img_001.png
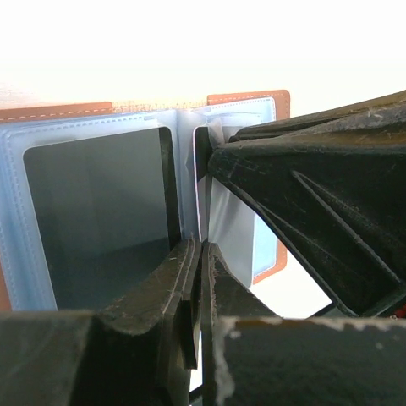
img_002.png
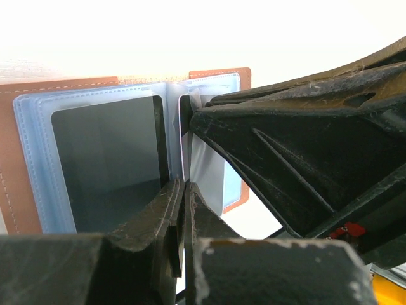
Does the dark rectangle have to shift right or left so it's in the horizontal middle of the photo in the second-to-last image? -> right
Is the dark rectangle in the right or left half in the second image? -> left
